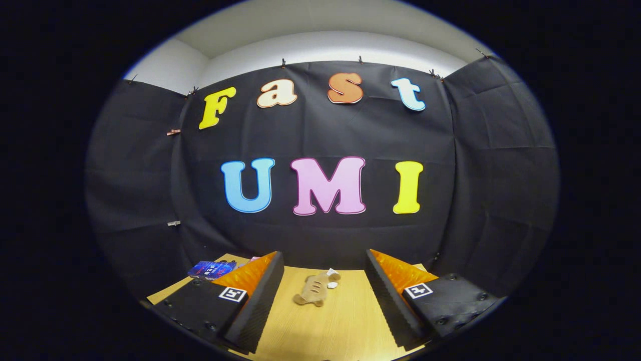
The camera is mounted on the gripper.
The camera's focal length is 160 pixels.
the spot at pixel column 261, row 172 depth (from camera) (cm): 78.3
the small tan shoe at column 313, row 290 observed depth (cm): 49.5
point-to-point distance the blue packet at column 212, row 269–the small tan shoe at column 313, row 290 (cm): 50.9
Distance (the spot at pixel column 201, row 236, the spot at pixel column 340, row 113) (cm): 126.6
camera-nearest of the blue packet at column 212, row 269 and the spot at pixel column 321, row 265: blue packet at column 212, row 269
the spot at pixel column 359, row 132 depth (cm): 76.5
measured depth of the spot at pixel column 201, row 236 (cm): 86.0
